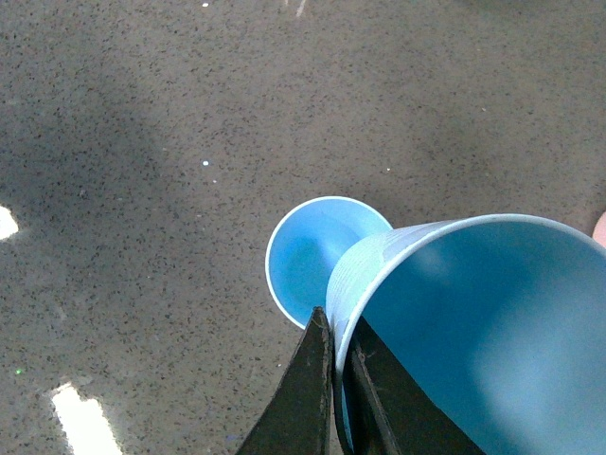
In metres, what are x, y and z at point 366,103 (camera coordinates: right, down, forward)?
(0.053, -0.107, 0.314)

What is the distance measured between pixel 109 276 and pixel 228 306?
0.084 meters

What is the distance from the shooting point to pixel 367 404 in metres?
0.071

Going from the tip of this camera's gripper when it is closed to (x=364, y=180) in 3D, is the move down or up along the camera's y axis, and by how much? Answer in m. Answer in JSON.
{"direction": "up", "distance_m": 0.063}

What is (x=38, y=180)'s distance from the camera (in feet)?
0.869

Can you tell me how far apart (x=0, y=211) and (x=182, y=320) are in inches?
5.74

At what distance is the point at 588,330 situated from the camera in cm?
10.4

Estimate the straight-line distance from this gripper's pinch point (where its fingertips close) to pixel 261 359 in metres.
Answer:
0.178

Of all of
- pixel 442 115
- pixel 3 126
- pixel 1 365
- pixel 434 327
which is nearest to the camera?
pixel 434 327

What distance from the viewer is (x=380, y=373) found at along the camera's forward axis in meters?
0.073

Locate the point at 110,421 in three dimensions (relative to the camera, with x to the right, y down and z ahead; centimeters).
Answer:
(-12.5, 12.3, 24.2)

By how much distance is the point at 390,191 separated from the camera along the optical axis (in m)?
0.300

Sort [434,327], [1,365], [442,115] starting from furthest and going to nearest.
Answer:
[442,115]
[1,365]
[434,327]

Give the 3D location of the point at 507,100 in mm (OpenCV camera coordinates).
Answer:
(183, -117, 334)

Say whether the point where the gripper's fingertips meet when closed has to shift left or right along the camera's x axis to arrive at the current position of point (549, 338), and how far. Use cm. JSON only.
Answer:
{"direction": "right", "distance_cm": 6.8}

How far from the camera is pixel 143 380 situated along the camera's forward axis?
249 millimetres

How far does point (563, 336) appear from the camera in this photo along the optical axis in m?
0.111

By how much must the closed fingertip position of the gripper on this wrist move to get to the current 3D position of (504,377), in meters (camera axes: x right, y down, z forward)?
(0.060, 0.026, 0.025)

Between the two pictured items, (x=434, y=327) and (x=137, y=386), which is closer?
(x=434, y=327)

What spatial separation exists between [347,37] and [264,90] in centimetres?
9.1

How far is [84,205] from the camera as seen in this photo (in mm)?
266

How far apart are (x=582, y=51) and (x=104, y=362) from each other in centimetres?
48.9

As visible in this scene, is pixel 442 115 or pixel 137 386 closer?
pixel 137 386

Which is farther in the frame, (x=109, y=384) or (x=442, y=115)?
(x=442, y=115)

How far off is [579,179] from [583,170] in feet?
0.035

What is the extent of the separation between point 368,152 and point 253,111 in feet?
0.321

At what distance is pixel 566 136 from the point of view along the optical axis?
33.5 centimetres
